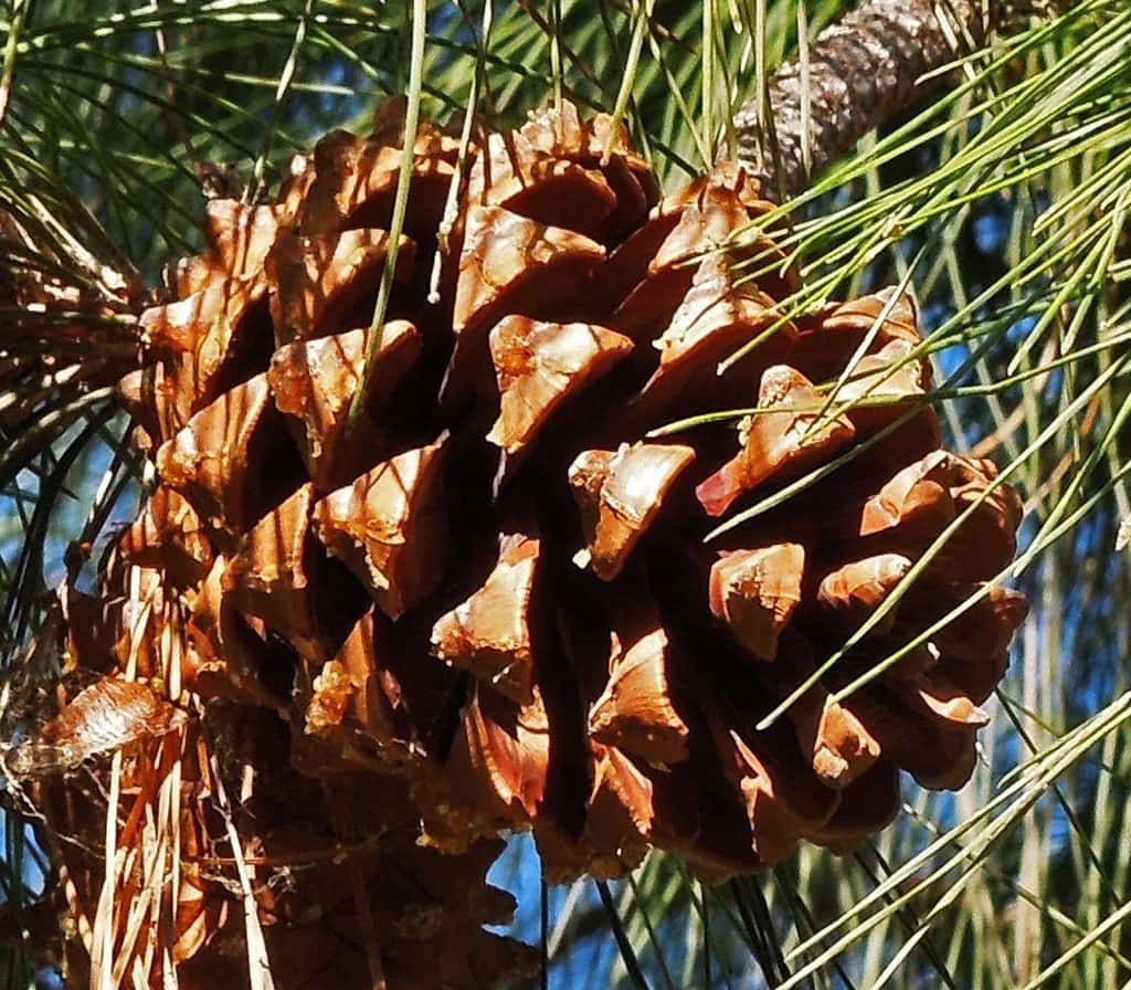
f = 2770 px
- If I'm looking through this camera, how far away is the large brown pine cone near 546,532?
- 55.9 cm from the camera.
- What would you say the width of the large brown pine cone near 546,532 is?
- Just about 17.0 cm.
